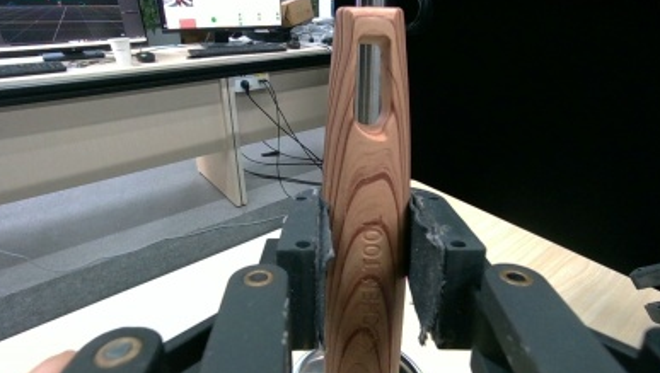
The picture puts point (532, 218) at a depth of one hundred twenty-nine centimetres.
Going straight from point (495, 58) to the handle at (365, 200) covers one hundred thirty-four centimetres.
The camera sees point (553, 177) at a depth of one hundred nineteen centimetres.
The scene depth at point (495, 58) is one hundred twenty-three centimetres.
